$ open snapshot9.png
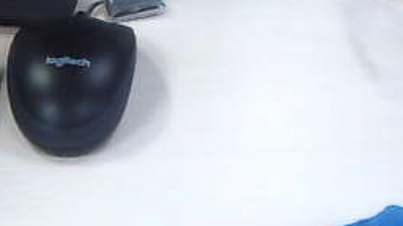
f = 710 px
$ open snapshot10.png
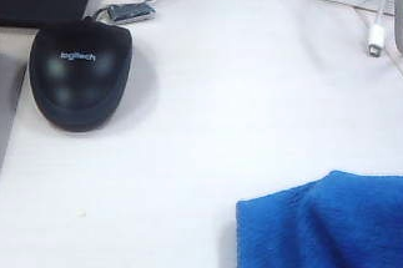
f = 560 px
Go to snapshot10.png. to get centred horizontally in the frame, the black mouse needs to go right.
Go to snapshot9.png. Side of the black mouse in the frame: left.
